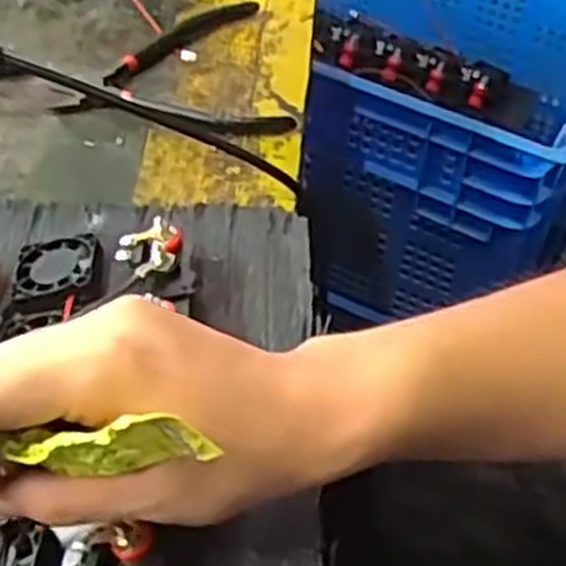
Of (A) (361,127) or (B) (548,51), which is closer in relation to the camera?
(A) (361,127)

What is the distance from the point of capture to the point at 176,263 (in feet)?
1.484

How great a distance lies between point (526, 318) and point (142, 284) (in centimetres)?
18.0

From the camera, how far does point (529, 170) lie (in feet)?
2.539

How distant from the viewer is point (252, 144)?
1.797 ft

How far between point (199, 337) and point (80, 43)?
13.76 inches

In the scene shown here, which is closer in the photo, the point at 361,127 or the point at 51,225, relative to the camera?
the point at 51,225

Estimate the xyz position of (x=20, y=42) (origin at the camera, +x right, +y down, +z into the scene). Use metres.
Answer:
(-0.172, -0.158, 0.612)

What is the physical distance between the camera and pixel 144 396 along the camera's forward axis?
0.301 meters

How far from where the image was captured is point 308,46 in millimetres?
617

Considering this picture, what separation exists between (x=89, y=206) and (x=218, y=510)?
0.239 metres

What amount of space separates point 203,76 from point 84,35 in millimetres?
90

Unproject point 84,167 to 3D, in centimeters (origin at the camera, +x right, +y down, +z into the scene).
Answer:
(-11.3, -6.6, 53.3)

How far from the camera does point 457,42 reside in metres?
1.138

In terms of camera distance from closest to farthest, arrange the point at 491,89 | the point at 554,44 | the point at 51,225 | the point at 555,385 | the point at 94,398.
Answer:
the point at 94,398, the point at 555,385, the point at 51,225, the point at 491,89, the point at 554,44

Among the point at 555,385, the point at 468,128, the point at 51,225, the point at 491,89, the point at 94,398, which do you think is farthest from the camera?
the point at 491,89

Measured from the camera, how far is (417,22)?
1152mm

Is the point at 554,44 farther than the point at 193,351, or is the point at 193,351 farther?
the point at 554,44

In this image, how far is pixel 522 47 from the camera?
1116 millimetres

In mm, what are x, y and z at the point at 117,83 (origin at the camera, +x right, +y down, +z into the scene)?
(-101, -122, 572)

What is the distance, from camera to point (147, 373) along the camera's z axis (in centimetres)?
30.2

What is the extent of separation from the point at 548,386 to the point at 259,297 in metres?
0.166

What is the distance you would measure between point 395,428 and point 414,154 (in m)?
0.526
